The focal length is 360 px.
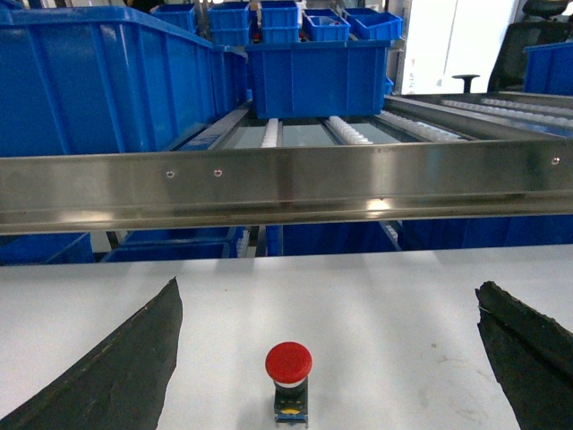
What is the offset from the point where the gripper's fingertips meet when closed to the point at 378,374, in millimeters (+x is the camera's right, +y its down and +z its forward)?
(74, 128, 264)

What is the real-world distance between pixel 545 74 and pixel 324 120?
828 millimetres

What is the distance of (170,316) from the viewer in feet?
0.32

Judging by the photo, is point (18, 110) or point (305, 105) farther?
point (305, 105)

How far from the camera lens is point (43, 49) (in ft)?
1.25

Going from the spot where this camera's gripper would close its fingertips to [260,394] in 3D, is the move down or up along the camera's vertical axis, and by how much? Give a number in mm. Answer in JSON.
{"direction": "down", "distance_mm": 140}

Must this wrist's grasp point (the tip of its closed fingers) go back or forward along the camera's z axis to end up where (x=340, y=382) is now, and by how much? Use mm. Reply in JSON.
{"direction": "forward", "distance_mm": 257}

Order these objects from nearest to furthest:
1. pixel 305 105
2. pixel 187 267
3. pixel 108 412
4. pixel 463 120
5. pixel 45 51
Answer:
pixel 108 412
pixel 45 51
pixel 187 267
pixel 463 120
pixel 305 105

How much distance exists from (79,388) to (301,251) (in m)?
1.15

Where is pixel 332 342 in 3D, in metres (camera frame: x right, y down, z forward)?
(0.040, 0.129, 0.399)

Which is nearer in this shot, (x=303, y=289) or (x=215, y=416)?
(x=215, y=416)

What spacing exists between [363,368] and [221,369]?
0.477 ft

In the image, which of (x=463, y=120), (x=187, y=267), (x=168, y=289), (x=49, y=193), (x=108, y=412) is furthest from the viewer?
(x=463, y=120)

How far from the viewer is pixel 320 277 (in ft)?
1.62

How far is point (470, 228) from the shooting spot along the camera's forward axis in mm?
815

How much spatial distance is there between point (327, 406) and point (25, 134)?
17.38 inches

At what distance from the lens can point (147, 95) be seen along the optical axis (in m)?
0.43

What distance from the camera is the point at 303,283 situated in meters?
0.48

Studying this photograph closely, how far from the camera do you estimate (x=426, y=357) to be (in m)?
0.38

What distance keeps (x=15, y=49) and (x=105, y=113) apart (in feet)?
0.33

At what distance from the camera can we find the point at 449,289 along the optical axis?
468 mm

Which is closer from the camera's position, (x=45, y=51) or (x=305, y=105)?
(x=45, y=51)

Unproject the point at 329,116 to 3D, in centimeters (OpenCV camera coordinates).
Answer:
(8.4, -27.0, 89.9)

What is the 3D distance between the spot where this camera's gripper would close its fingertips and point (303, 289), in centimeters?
37.7

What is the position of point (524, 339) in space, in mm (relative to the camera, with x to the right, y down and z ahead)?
(53, 26, 84)

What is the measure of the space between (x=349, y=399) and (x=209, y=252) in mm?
760

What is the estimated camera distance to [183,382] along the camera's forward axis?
361mm
